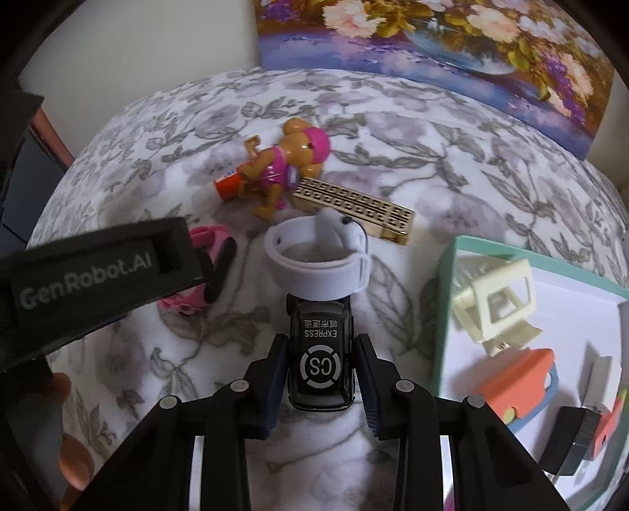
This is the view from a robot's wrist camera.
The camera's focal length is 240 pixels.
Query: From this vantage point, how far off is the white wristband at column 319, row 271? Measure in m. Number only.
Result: 0.104
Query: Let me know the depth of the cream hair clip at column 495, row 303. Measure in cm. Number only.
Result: 12.6
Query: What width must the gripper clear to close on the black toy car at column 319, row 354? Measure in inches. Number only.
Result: 1.1
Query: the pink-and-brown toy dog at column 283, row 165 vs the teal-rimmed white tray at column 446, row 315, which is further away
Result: pink-and-brown toy dog
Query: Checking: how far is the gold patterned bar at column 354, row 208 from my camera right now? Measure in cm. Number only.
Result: 14.5
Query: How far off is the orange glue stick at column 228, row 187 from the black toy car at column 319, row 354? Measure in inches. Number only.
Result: 5.3
